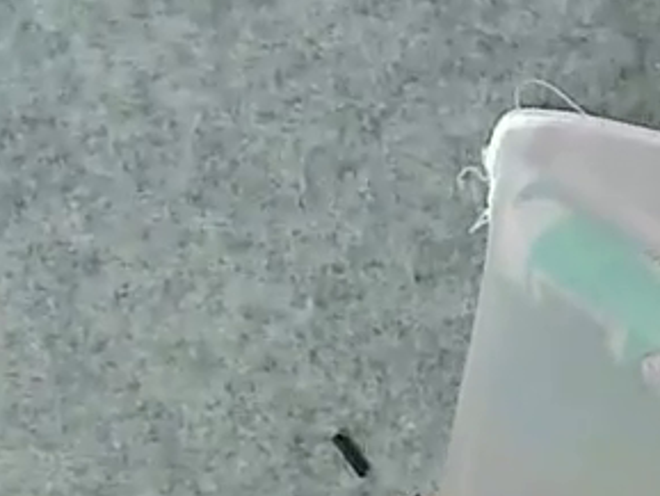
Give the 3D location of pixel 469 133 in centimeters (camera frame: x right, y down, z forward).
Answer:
(3.4, -2.8, 25.8)

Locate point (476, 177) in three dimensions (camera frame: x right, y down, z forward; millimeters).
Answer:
(36, -18, 257)

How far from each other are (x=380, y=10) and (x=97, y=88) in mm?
72

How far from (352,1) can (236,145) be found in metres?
0.04

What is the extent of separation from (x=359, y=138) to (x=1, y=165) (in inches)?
3.52

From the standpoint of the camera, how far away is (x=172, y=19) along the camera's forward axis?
0.27 meters

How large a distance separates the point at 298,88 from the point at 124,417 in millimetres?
93

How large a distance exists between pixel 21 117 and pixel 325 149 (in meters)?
0.08

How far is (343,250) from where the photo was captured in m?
0.26

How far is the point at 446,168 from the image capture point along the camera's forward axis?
0.26 meters

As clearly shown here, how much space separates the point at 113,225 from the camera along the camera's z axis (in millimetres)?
270

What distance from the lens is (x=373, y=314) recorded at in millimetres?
260

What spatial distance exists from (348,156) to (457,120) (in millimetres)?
29

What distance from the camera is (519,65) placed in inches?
10.10

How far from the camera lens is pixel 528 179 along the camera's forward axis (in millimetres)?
254

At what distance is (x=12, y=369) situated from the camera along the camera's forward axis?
10.74 inches

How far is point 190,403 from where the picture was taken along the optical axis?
26.6 cm

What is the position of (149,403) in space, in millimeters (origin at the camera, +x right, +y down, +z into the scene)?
(-45, 39, 268)
